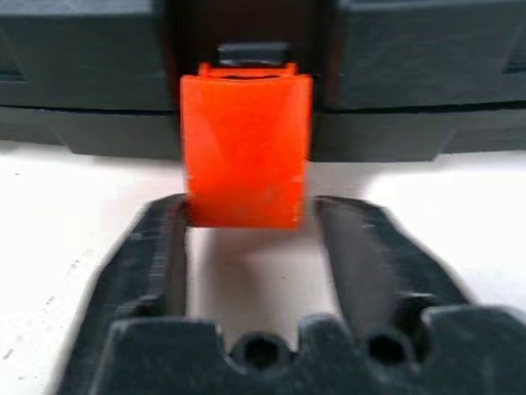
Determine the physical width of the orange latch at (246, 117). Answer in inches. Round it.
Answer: Just about 1 inch.
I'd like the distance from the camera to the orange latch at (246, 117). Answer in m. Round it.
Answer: Estimated at 0.09 metres.
